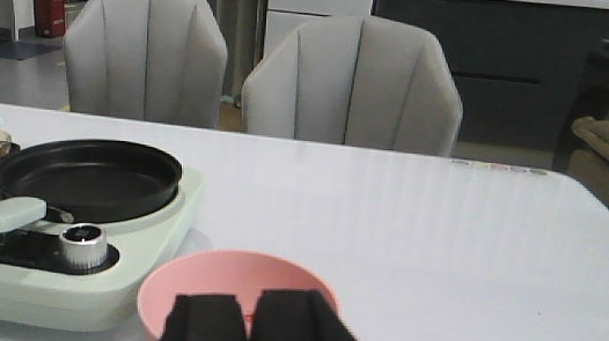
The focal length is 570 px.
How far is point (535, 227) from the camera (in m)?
0.659
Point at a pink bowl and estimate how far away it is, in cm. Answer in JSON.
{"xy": [242, 274], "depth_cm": 42.6}
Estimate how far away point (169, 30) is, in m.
1.757
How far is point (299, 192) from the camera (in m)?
0.704
